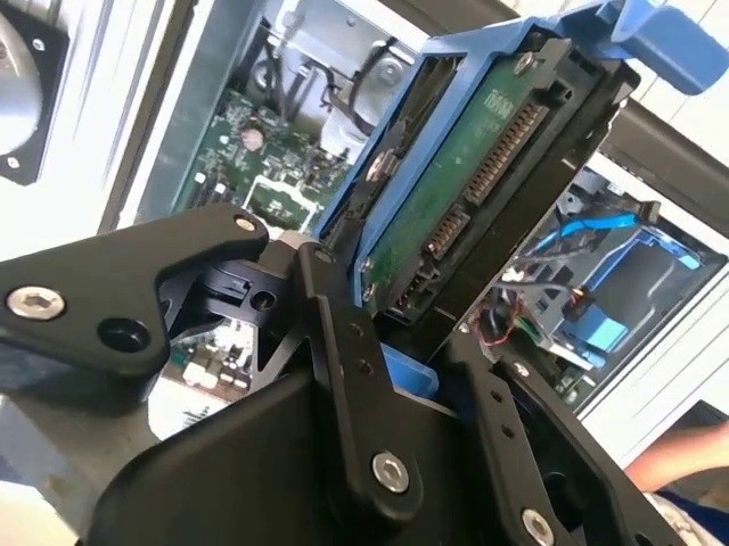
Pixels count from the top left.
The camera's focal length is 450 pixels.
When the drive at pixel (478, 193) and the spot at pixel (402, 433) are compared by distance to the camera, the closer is the spot at pixel (402, 433).
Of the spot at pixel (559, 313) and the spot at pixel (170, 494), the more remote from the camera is the spot at pixel (559, 313).
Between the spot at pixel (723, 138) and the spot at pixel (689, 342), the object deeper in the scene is the spot at pixel (689, 342).
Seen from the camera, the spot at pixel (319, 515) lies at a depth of 6 cm.
